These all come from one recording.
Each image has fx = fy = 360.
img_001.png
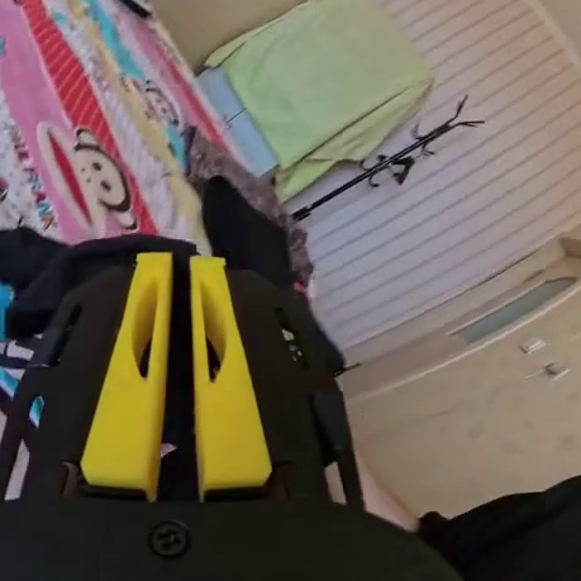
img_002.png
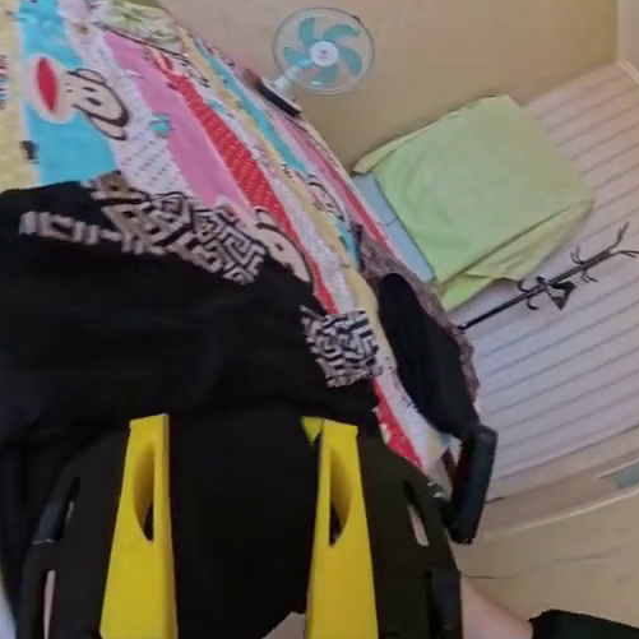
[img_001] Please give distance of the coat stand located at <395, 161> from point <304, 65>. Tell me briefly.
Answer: Roughly 0.82 meters.
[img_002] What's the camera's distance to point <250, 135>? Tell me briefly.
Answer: 0.77 meters from the camera.
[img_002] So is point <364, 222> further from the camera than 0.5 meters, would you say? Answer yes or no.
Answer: yes
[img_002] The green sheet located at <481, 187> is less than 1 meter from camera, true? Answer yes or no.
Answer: no
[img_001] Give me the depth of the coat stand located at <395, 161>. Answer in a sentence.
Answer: It's roughly 2.22 meters from the lens.
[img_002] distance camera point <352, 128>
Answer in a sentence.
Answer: The depth is 2.03 meters.
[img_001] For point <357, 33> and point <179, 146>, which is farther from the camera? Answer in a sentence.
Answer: I'd go with point <357, 33>.
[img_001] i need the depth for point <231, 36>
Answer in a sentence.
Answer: It's about 1.90 meters away.
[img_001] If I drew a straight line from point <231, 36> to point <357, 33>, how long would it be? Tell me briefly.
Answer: Roughly 0.80 meters.
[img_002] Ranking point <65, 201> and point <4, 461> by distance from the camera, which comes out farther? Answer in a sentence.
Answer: I'd go with point <65, 201>.
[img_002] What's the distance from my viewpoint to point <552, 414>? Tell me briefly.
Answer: 2.15 meters.
